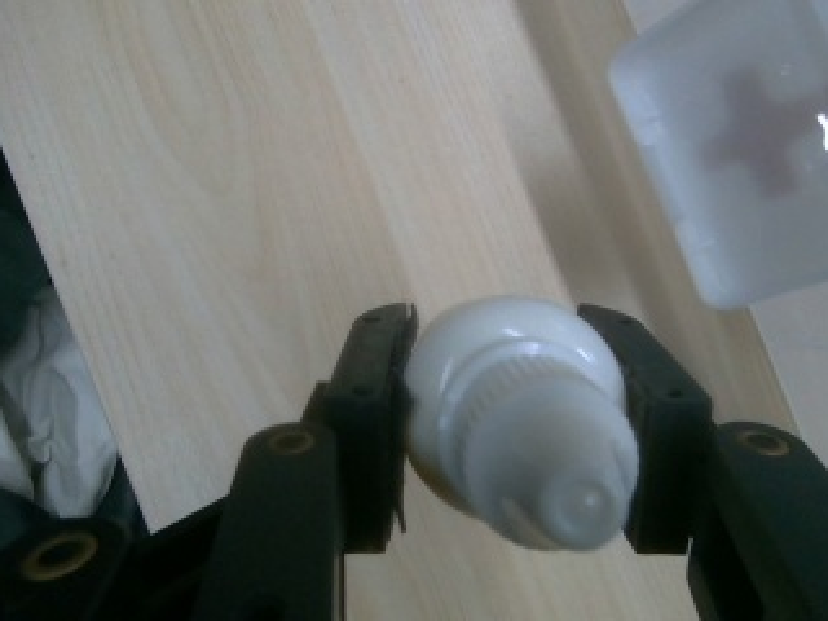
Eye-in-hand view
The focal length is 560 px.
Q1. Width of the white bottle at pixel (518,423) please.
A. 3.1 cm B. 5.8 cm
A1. A

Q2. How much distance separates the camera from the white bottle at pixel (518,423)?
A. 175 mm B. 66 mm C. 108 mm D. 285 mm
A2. B

